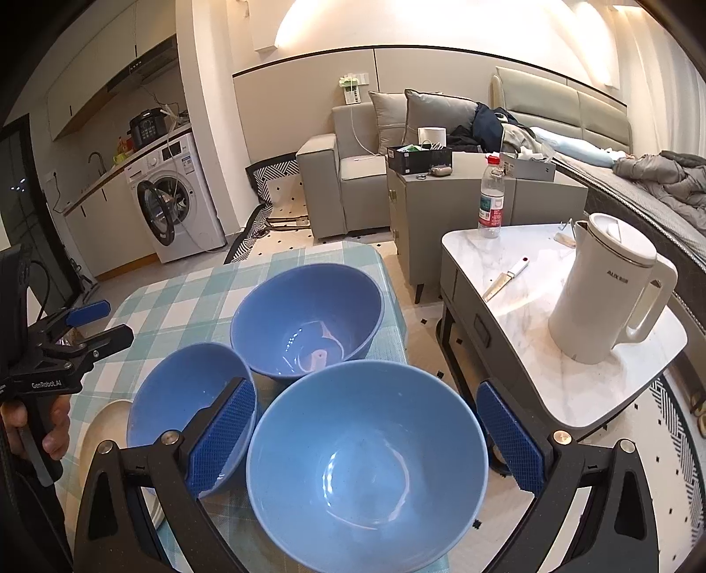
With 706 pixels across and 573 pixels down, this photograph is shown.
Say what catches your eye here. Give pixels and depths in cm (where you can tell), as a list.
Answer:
- water bottle [490, 201]
- plate [102, 423]
- white kettle [605, 287]
- marble side table [529, 388]: 36.2 cm
- knife [505, 280]: 52.8 cm

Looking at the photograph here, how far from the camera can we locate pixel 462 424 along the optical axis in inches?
6.85

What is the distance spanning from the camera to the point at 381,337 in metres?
0.346

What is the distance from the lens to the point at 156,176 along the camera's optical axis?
117.8 centimetres

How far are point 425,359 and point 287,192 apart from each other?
5.734 ft

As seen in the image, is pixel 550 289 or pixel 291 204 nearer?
pixel 550 289

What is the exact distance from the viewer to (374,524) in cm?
16.6

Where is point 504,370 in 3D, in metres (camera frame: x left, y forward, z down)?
(-0.260, 0.451, 0.124)

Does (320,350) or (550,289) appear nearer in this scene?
(320,350)

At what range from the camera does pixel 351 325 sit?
323mm

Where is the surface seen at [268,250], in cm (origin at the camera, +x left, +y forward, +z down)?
(57.6, 150.0, -32.1)

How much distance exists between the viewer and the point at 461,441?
171mm

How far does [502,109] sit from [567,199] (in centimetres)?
116.4

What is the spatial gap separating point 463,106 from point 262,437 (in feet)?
5.511

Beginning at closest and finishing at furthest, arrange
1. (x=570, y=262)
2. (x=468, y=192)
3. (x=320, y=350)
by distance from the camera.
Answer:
(x=320, y=350), (x=570, y=262), (x=468, y=192)

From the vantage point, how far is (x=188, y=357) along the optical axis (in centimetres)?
24.6

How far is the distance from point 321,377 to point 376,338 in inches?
5.68

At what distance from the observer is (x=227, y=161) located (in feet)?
4.556
